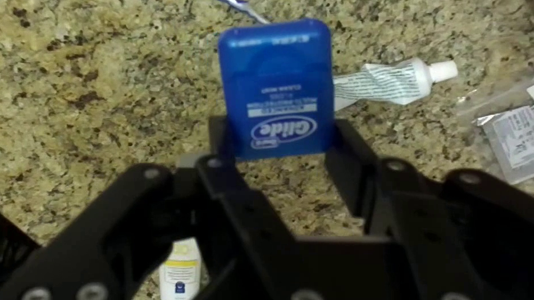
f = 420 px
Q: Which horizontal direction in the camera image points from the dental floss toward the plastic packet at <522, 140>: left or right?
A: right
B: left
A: A
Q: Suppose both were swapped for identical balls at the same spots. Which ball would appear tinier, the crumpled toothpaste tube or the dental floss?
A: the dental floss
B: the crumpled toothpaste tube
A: B
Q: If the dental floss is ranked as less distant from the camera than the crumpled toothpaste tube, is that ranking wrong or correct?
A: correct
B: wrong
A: A
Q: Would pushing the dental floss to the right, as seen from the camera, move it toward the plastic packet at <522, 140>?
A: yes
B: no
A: A
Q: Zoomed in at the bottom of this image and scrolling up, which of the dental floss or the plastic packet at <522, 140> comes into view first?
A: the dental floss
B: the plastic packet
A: B
